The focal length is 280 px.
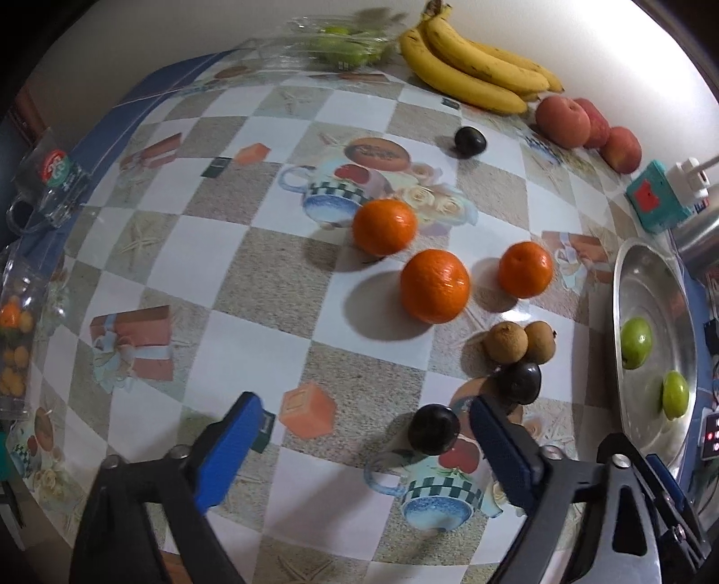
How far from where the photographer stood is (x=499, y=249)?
17.8 centimetres

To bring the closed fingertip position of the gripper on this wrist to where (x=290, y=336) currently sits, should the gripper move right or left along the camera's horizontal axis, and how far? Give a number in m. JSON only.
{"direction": "left", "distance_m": 0.042}

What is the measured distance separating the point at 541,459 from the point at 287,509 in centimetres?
13.3

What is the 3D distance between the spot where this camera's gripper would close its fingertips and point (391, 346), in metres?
0.034

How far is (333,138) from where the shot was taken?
0.197 meters

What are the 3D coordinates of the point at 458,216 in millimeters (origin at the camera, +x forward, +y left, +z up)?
(181, -67, 72)

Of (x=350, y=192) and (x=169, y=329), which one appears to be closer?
(x=169, y=329)

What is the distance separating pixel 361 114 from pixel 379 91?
5.5cm

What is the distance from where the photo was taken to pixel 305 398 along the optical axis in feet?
0.472

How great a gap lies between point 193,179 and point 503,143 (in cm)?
29.0

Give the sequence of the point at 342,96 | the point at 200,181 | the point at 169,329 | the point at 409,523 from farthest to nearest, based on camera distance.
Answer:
1. the point at 342,96
2. the point at 200,181
3. the point at 169,329
4. the point at 409,523

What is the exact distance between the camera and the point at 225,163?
18.6 cm

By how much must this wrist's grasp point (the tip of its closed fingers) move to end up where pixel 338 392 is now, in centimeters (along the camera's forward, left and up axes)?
(1.6, 1.4, -0.7)

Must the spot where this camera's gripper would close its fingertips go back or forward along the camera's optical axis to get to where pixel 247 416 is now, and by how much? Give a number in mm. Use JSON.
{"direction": "back", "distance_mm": 44}

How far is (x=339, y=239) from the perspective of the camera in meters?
0.171

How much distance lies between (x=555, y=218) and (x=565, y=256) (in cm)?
3.9

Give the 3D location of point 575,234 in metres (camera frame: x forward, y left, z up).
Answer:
(0.190, -0.192, 0.075)

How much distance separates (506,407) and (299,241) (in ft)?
0.550

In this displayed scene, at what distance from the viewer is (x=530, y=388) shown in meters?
0.134

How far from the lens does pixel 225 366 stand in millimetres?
145

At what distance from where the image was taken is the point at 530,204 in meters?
0.192

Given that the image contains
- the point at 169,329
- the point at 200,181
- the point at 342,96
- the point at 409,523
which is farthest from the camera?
the point at 342,96

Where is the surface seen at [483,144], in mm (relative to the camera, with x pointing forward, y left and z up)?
(184, -101, 145)

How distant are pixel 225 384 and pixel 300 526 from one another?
0.310ft

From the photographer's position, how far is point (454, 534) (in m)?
0.124

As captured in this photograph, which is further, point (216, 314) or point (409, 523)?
point (216, 314)

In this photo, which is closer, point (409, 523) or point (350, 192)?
point (409, 523)
